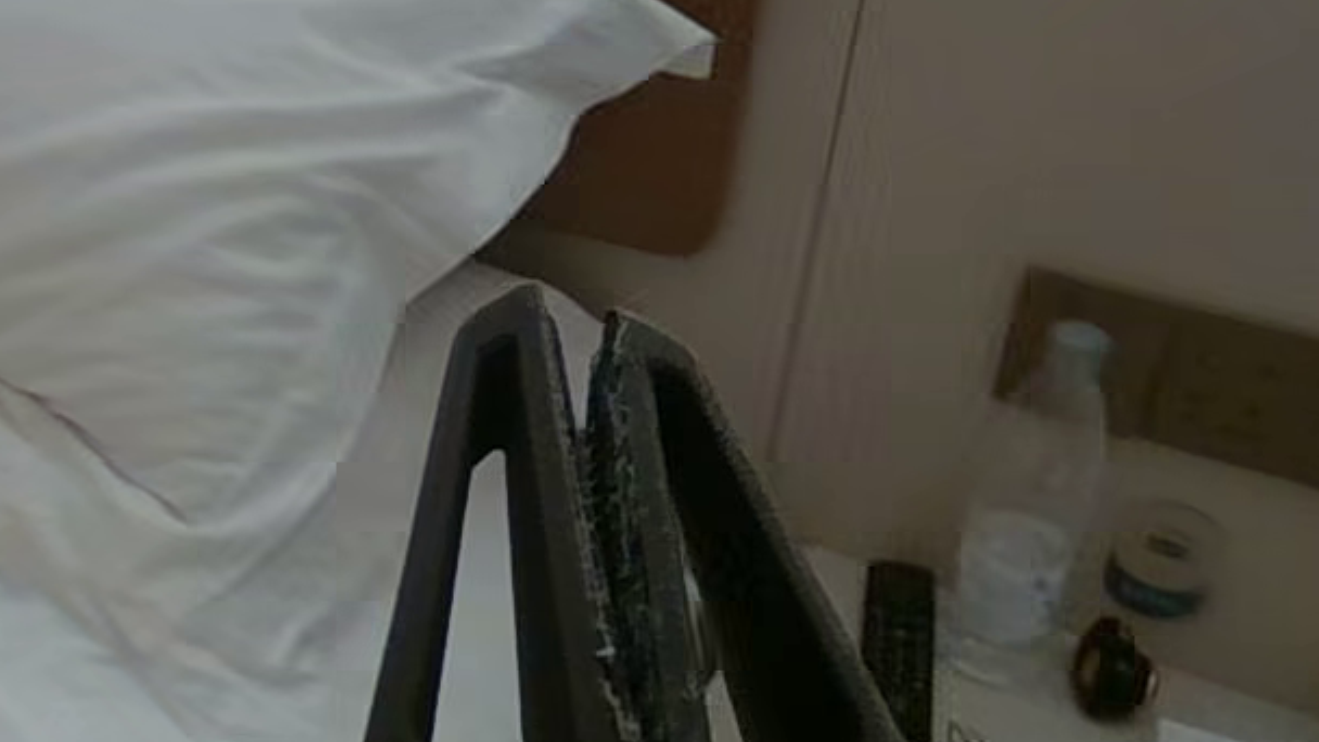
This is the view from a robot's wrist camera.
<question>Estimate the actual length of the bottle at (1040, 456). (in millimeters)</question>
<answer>About 223 millimeters, I think.</answer>
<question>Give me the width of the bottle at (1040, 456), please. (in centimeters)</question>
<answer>Maybe 7.0 centimeters.</answer>
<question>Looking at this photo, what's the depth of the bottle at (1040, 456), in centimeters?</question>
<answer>80.7 centimeters or so.</answer>
